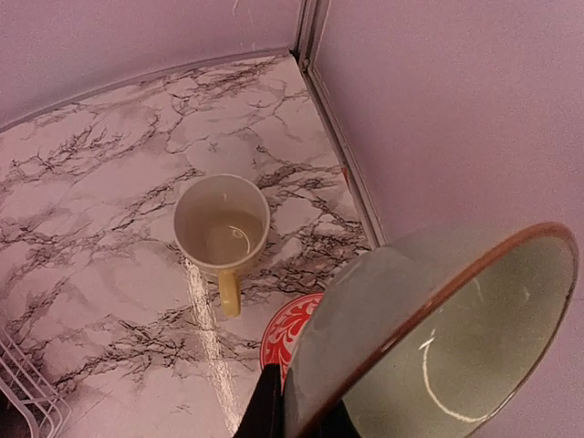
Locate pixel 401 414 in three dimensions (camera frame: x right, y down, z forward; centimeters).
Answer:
(5.1, 8.6, 11.2)

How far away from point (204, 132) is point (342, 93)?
0.202 m

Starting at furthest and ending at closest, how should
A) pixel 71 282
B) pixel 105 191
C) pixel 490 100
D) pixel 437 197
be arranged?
pixel 105 191 → pixel 71 282 → pixel 437 197 → pixel 490 100

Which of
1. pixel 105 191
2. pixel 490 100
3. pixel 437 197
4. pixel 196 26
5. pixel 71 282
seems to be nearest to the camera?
pixel 490 100

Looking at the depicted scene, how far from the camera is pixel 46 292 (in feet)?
0.984

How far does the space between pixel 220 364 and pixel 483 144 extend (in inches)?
12.63

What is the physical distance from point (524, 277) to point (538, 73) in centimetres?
13.9

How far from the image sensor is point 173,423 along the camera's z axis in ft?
0.892

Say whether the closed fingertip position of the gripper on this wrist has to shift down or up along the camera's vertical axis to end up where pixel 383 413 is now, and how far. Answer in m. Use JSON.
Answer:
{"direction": "down", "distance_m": 0.031}

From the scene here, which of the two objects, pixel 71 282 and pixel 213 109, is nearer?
pixel 71 282

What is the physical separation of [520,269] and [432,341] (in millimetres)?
53

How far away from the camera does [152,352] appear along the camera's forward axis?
29.6 cm

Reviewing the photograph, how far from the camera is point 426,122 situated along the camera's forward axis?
27.1 cm

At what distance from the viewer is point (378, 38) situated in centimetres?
30.3

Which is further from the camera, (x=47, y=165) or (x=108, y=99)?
(x=108, y=99)

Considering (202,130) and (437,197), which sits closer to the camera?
(437,197)

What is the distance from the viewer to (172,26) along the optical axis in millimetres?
369

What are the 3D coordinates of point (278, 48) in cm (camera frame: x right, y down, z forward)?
(-0.9, -27.4, 46.3)

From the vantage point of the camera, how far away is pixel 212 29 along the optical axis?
0.396 m

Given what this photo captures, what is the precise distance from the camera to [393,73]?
29.7 centimetres

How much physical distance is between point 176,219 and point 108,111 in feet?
0.879

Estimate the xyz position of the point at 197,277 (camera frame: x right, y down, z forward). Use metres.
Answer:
(-0.094, 0.066, 0.330)

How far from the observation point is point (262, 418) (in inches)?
2.49

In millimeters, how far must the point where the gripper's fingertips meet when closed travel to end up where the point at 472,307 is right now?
86

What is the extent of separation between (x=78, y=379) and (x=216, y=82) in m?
0.428

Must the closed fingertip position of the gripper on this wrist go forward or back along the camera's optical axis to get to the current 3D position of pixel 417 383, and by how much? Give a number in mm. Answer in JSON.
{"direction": "forward", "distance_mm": 28}

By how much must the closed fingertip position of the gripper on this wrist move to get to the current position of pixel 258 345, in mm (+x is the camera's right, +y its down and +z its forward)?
(-28, 83, 218)
